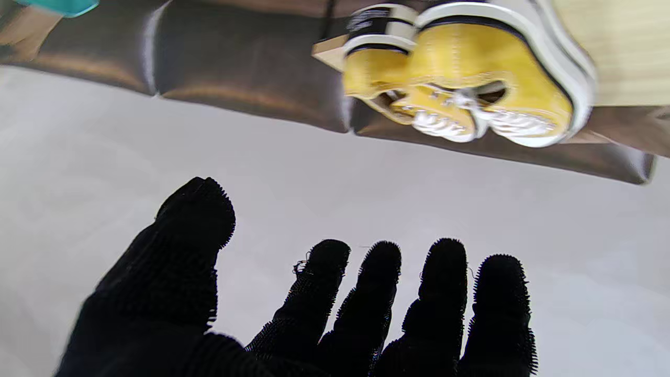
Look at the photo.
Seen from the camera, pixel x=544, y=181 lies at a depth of 0.40 m.
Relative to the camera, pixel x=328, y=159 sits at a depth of 0.48 m.
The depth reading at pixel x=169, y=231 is 0.07 m.
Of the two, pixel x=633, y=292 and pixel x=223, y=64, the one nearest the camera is pixel x=633, y=292.
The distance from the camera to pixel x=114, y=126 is 0.59 m.
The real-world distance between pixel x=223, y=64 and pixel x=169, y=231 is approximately 0.57 m.
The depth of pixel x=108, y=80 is 0.59 m.
